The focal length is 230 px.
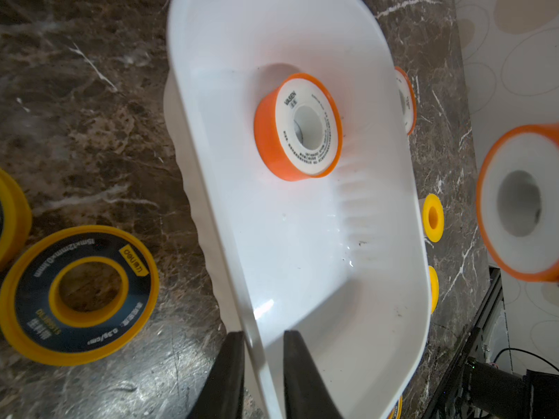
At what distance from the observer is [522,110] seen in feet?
1.711

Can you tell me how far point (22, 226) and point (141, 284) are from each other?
52 millimetres

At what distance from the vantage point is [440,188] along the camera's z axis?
403 mm

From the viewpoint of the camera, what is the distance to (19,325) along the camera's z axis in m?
0.085

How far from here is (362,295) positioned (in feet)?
0.738

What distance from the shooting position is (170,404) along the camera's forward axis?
0.134m

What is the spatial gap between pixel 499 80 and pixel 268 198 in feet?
2.102

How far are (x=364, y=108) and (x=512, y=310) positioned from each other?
73.3cm

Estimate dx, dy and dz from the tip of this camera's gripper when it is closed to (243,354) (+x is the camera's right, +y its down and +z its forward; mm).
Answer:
(-6, -2, -13)

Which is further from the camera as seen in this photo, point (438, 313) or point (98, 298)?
point (438, 313)

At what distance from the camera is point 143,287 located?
0.369 ft

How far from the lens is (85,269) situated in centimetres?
11.0

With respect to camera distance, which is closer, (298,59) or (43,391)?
(43,391)

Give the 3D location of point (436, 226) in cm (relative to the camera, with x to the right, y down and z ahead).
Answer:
(20.2, 2.1, 32.2)

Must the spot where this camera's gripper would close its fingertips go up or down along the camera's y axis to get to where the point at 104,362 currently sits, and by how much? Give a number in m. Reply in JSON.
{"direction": "down", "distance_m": 0.023}

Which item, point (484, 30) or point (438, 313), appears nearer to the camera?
point (438, 313)

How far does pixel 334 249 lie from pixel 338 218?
2.8 centimetres

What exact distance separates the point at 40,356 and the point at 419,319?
23.2cm

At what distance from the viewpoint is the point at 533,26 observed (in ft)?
1.584

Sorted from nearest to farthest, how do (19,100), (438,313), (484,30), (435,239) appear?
(19,100) < (435,239) < (438,313) < (484,30)

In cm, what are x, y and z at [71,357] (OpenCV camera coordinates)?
(-8.9, 6.0, 9.4)

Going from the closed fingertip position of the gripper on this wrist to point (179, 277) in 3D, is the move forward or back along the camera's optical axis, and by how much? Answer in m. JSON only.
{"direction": "forward", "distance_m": 0.044}

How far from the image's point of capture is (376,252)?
0.211 metres

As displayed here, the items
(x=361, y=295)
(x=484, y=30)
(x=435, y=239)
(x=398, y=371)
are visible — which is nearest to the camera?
(x=398, y=371)

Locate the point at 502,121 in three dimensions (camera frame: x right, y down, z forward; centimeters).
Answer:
(48.1, -17.9, 54.6)

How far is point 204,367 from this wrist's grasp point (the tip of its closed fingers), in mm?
80

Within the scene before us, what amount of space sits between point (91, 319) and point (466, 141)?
2.047 feet
